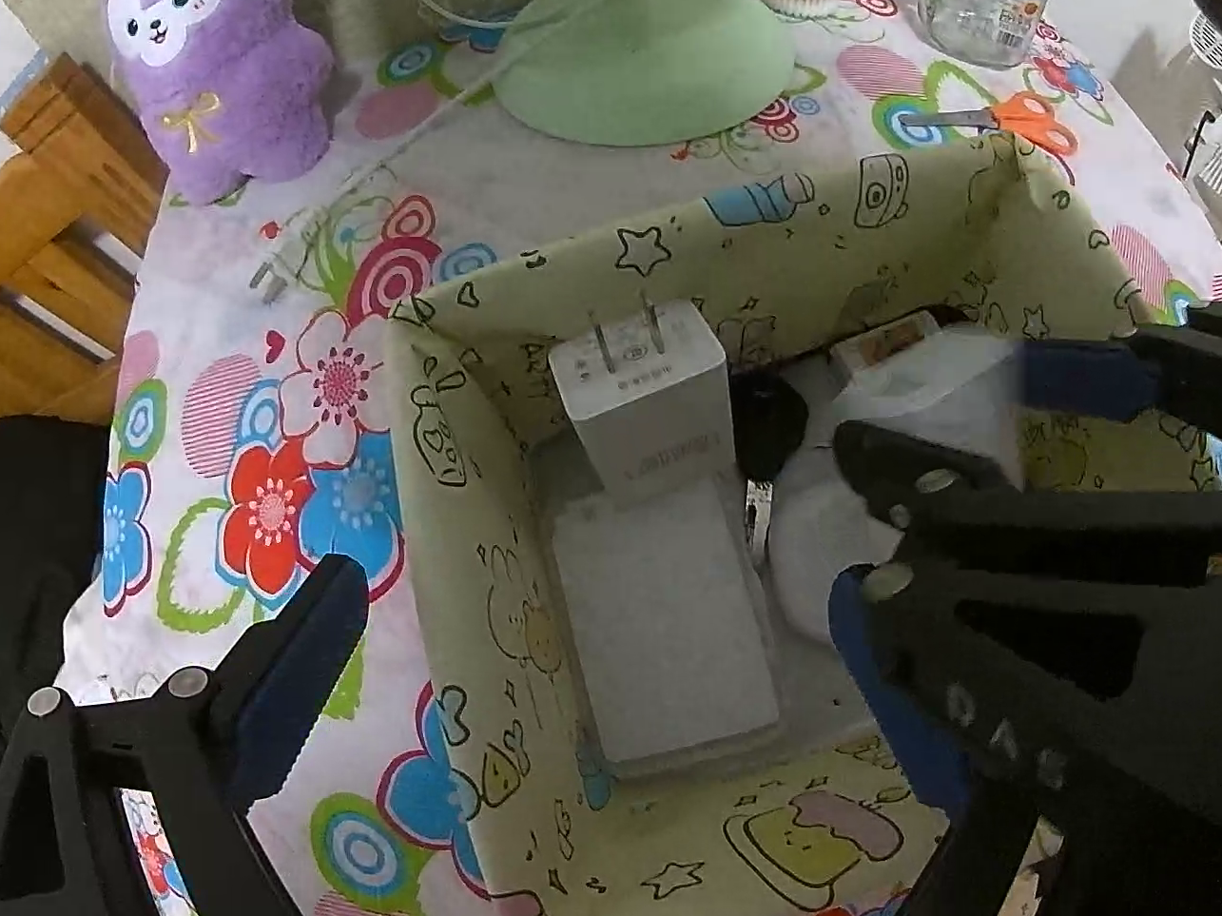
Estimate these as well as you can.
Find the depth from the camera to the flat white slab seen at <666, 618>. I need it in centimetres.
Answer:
15.2
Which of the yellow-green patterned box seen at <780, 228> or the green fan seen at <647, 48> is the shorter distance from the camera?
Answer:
yellow-green patterned box
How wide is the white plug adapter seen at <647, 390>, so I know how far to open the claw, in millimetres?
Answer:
38
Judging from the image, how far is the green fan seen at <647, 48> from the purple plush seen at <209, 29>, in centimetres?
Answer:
23.6
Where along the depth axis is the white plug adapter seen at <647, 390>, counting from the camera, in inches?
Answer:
5.2
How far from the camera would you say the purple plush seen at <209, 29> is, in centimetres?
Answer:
21.0
